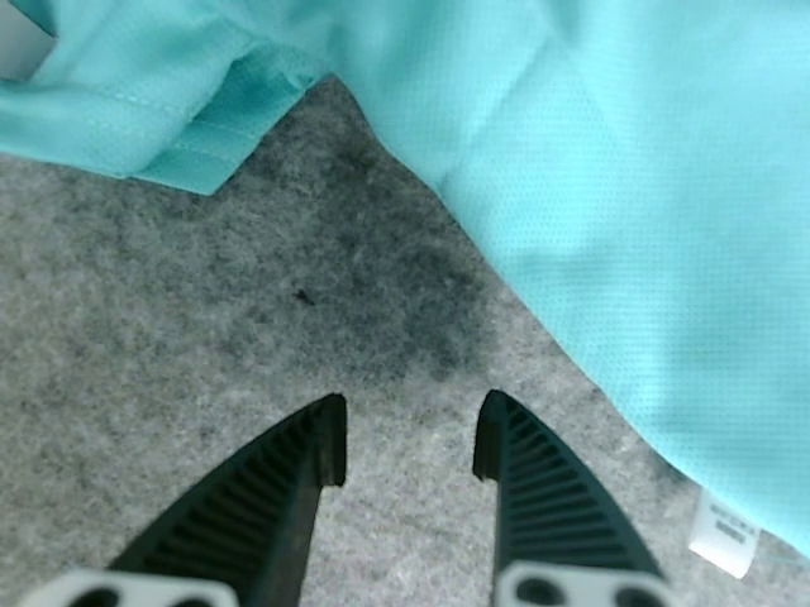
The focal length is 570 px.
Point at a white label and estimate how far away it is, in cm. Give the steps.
Pixel: (724, 533)
Edges: (694, 517), (753, 556)
Span in pixels = √((753 − 694)² + (556 − 517)²) = 71 px
Real span ≈ 1.9 cm
Distance from the camera = focal length × real span / span in pixels = 570 × 1.9 / 71 = 15.3 cm
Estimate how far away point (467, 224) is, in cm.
13.6
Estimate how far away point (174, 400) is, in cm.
13.6
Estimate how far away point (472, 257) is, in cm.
14.1
